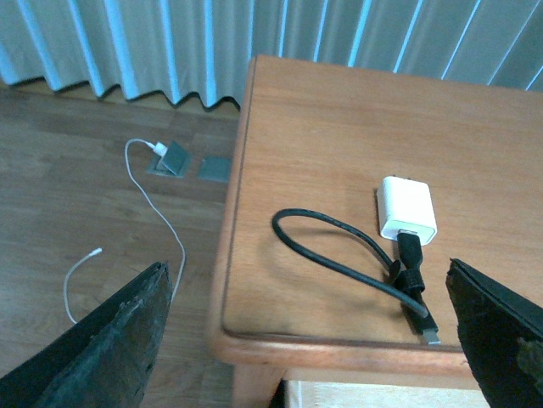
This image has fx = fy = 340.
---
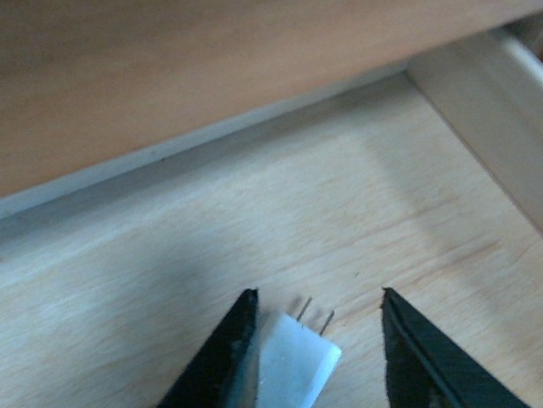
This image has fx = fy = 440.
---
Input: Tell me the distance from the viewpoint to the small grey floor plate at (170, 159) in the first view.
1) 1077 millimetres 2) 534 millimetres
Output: 1
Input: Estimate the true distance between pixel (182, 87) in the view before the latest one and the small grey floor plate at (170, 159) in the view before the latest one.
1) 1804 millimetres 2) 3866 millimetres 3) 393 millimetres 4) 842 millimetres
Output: 3
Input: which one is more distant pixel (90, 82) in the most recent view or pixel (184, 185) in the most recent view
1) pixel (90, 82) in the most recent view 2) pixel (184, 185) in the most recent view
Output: 2
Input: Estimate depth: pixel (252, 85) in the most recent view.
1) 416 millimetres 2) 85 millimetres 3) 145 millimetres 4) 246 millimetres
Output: 3
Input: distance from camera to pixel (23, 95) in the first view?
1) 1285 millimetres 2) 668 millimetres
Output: 1
